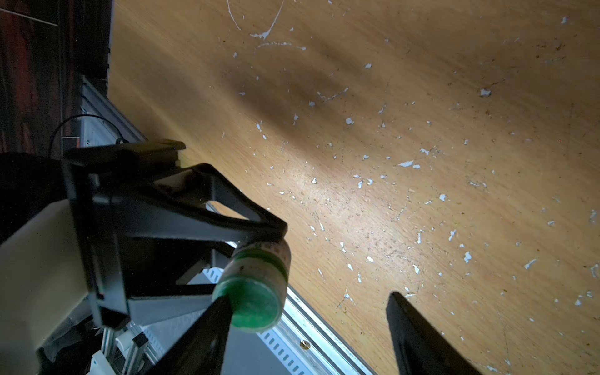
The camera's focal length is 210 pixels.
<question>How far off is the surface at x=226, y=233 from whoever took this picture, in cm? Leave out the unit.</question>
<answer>10.9</answer>
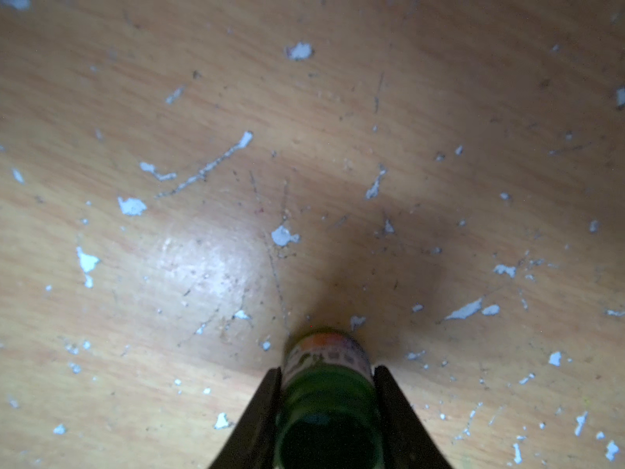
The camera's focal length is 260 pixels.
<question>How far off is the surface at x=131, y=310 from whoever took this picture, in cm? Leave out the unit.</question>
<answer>9.6</answer>
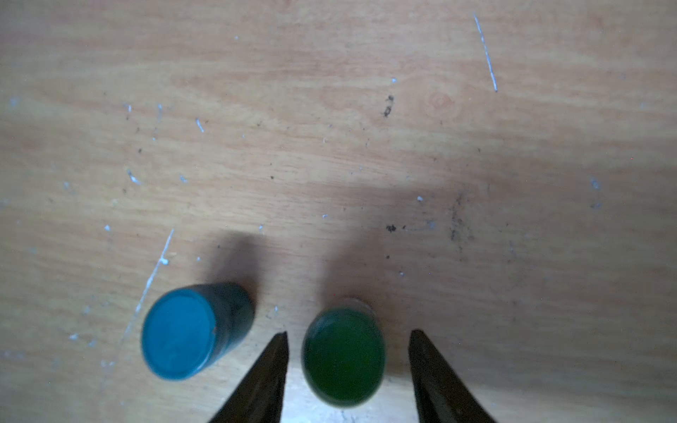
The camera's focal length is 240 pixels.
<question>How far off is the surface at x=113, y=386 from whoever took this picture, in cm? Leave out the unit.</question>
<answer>12.6</answer>
